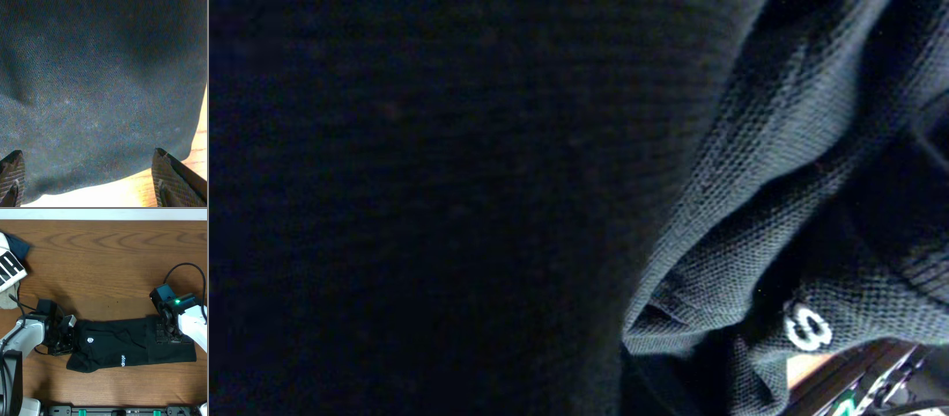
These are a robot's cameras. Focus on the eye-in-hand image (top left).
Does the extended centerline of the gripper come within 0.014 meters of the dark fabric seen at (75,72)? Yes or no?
no
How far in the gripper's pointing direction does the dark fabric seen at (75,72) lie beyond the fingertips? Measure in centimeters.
approx. 5.3 centimeters
